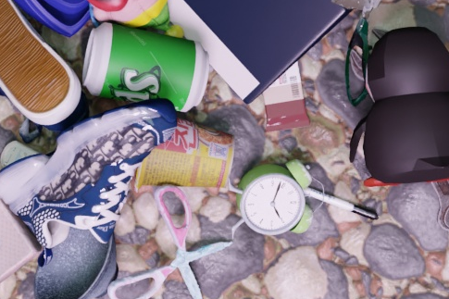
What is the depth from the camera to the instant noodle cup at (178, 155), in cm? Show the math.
Edges: (139, 167), (231, 167)
Actual size parallel to the image plane ≈ 11.3 cm
Size in the image = 231 − 139 = 92 px
Focal length ≈ 850 px
Distance = focal length × actual size ÷ size in the image = 850 × 11.3 ÷ 92 = 104.4 cm
